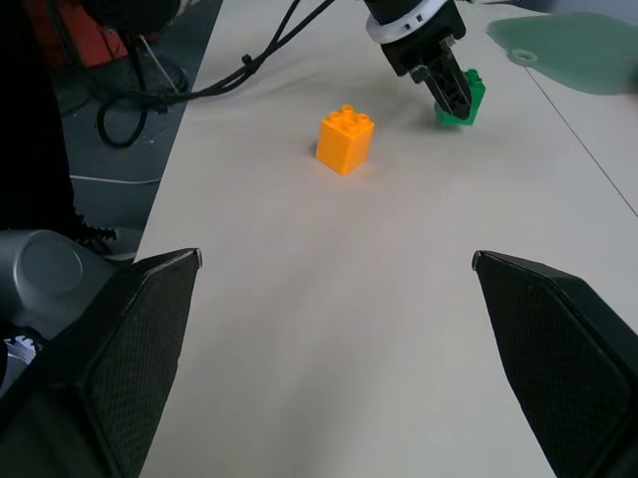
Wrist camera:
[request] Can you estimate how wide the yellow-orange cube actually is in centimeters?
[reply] 4.0 centimetres.
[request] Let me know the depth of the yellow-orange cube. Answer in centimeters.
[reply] 29.5 centimetres.
